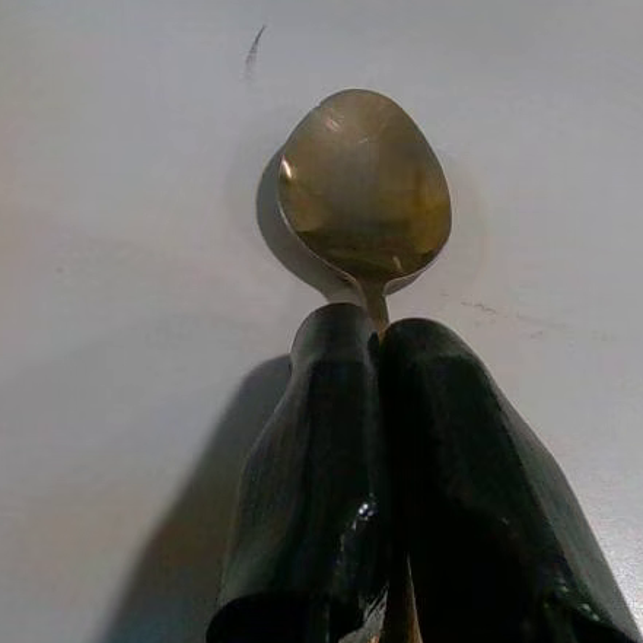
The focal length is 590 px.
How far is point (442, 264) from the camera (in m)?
0.126
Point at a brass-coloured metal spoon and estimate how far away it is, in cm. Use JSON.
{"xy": [365, 200], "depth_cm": 12.3}
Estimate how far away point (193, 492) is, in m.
0.096
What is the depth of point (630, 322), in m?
0.124
